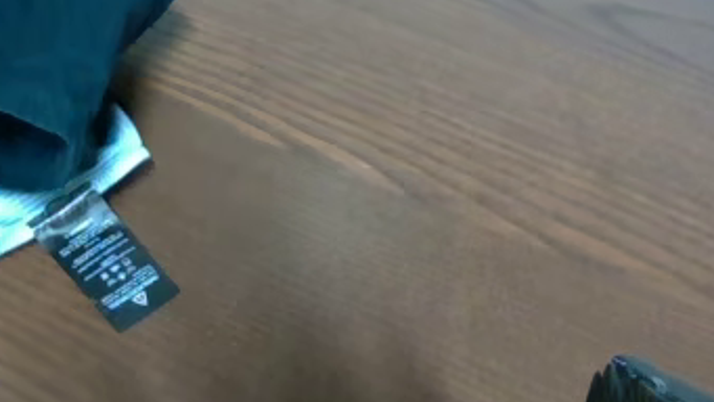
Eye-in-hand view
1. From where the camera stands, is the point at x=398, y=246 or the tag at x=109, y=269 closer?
The tag at x=109, y=269 is nearer.
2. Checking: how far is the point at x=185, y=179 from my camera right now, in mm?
I'd say 301 mm.
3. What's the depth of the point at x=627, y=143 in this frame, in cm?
Estimated at 40.0 cm.
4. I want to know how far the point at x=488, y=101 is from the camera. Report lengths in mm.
Maybe 396 mm.
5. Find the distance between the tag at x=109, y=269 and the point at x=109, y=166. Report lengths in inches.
Around 1.9 in.
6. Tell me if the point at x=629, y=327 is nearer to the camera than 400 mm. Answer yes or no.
yes
